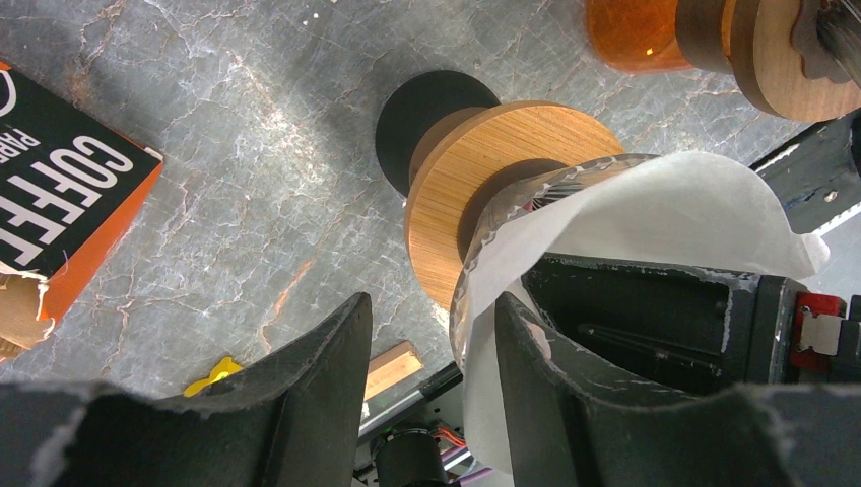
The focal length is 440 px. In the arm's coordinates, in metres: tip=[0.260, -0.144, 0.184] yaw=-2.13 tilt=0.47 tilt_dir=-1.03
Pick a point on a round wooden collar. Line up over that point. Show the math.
Round wooden collar: at (521, 131)
Where the gripper would land: (431, 299)
Error right in the image ≈ 0.042 m
Error up in the image ≈ 0.048 m
Image right, in the arm's axes = (cos(yaw), sin(yaw)) = (cos(-2.13), sin(-2.13)) = (-0.531, -0.848)
Image up, in the arm's axes = (-sin(yaw), cos(yaw)) = (0.848, -0.531)
Move = error right × image right + error up × image up = 0.042 × (-0.531, -0.848) + 0.048 × (0.848, -0.531) = (0.018, -0.061) m
Target = tip + move = (0.260, -0.144) + (0.018, -0.061) = (0.278, -0.205) m
Length of the move = √(0.018² + (-0.061)²) = 0.064 m
Lined up before moving (within 0.02 m)? 0.064 ≥ 0.02, so no
